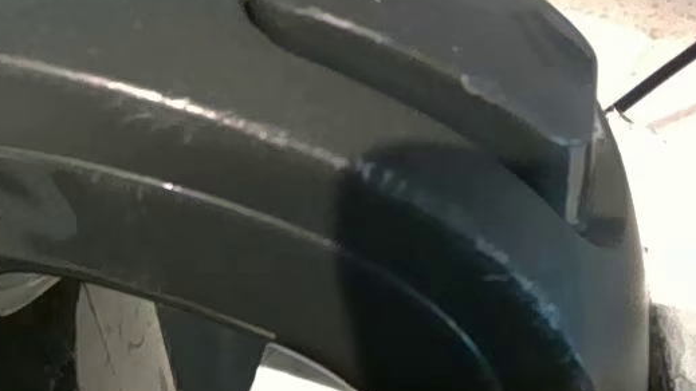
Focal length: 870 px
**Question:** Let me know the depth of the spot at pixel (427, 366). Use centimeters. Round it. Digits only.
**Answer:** 7

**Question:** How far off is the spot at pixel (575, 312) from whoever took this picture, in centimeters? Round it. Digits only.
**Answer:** 7

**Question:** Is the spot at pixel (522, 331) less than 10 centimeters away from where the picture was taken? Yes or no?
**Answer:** yes

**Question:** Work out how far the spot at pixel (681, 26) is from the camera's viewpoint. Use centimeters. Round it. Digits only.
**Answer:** 49

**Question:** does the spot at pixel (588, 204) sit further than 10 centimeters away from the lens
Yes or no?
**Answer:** no

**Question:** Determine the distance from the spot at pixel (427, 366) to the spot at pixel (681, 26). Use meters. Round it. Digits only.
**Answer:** 0.47

